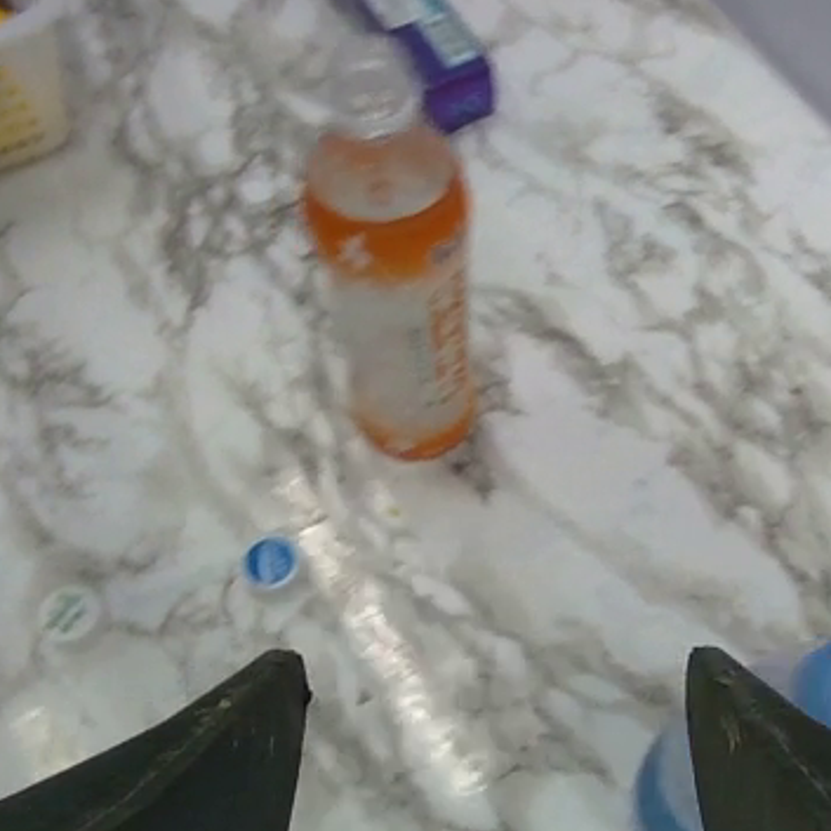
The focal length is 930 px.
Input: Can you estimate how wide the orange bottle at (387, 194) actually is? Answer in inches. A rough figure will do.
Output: 2 in
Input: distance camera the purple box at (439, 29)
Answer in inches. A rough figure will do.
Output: 22 in
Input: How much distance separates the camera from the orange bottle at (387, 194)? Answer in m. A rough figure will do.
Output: 0.33 m
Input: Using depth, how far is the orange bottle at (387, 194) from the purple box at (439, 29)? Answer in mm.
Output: 311 mm
